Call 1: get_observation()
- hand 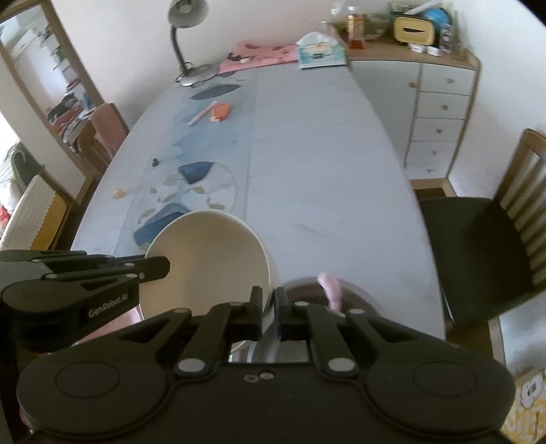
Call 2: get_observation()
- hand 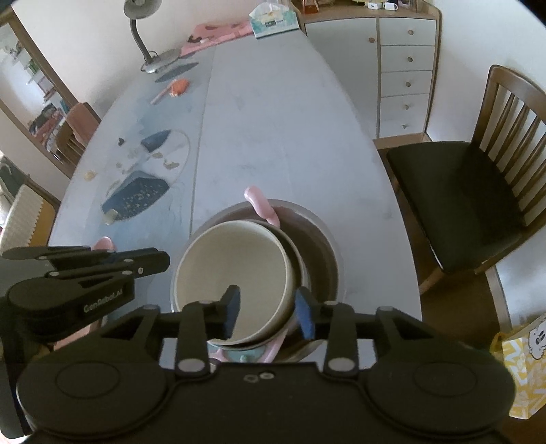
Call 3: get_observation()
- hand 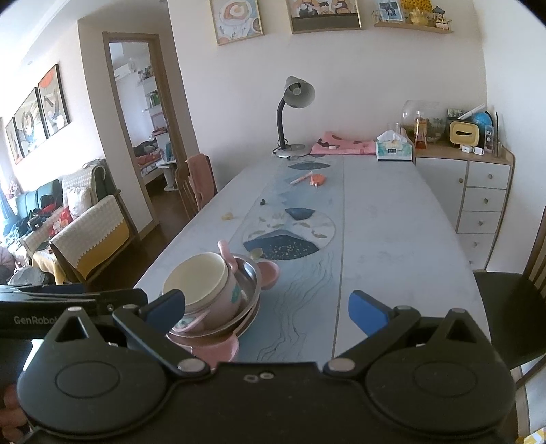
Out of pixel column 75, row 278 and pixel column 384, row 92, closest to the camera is pixel column 384, row 92.
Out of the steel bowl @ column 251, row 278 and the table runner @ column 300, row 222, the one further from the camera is the table runner.
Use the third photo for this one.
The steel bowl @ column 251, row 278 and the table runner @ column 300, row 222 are 0.331 m apart.
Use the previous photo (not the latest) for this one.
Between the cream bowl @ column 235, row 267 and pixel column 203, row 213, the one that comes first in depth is the cream bowl @ column 235, row 267.
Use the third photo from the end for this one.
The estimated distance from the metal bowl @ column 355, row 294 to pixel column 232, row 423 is 0.267 m.
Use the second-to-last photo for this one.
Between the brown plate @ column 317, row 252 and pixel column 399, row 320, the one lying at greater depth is the brown plate @ column 317, row 252.
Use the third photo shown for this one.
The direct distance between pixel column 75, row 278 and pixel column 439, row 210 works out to 2.256 m.
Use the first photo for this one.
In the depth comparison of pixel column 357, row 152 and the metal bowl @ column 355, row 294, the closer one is the metal bowl @ column 355, row 294.
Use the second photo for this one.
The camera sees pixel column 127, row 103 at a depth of 0.740 m.
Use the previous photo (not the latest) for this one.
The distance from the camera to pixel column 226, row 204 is 0.379 m.
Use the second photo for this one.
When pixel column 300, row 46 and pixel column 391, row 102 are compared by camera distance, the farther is pixel column 391, row 102.
